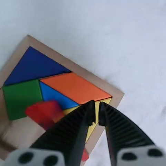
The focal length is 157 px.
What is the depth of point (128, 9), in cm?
20.6
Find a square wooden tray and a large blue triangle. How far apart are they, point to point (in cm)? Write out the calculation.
Square wooden tray: at (92, 79), depth ≈ 18.6 cm
Large blue triangle: at (31, 65), depth ≈ 18.0 cm
Offset across the image ≈ 7.1 cm
Depth offset = 18.6 - 18.0 = 0.6 cm
Distance = √(offset across the image² + depth offset²) = √(7.1² + 0.6²) = 7.1 cm
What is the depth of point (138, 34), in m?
0.204
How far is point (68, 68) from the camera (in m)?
0.184
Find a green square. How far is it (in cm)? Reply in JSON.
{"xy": [21, 98], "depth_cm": 17.5}
